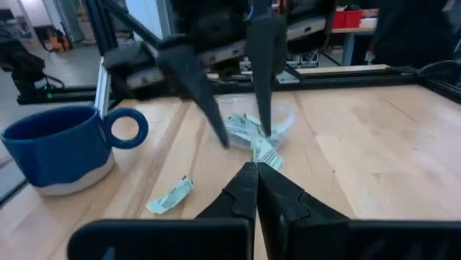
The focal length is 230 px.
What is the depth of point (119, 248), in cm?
3.6
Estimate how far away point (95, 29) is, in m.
0.50
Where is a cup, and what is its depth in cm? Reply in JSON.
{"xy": [60, 141], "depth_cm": 26.6}
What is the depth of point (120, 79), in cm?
19.1
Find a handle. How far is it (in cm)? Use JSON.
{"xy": [124, 112], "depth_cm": 33.3}
